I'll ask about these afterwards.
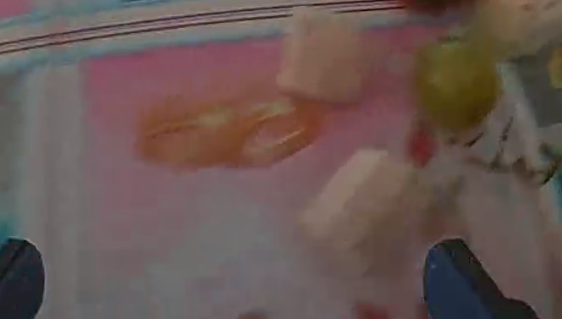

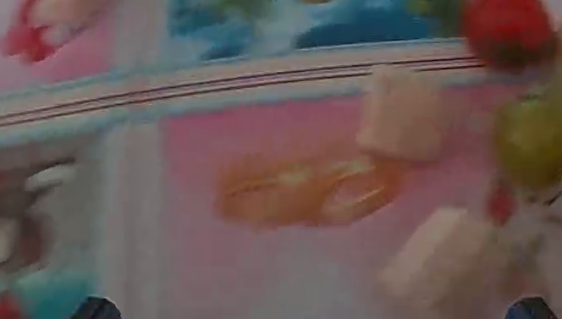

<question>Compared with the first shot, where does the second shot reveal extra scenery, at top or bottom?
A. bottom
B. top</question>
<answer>B. top</answer>
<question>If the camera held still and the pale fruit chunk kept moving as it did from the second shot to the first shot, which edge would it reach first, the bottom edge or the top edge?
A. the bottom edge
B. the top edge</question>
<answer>B. the top edge</answer>
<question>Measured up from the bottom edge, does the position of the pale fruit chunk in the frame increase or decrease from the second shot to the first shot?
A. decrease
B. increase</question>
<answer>B. increase</answer>
